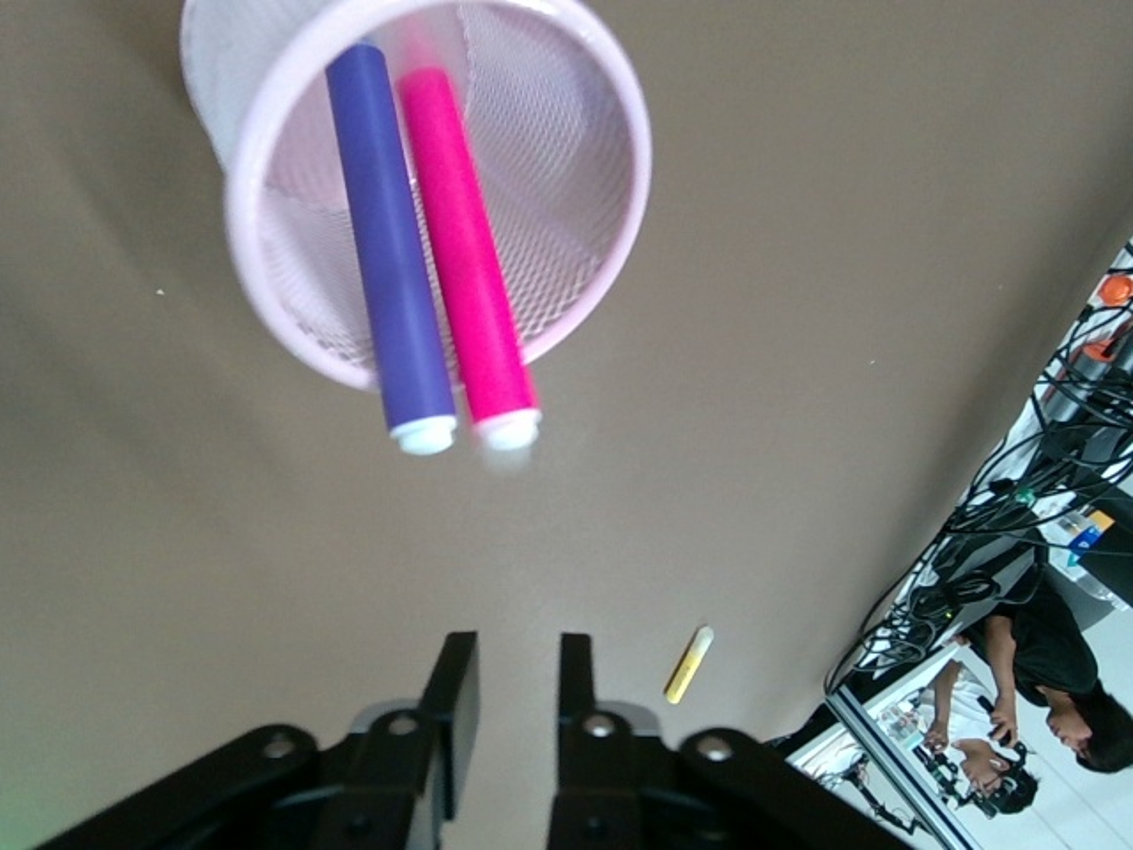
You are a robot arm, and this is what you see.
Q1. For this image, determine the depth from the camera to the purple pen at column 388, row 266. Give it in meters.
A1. 0.148 m

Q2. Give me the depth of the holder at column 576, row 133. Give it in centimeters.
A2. 16.8 cm

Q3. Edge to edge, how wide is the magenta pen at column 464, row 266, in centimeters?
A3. 1.4 cm

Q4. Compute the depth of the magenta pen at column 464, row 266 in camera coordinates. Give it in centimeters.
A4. 14.9 cm

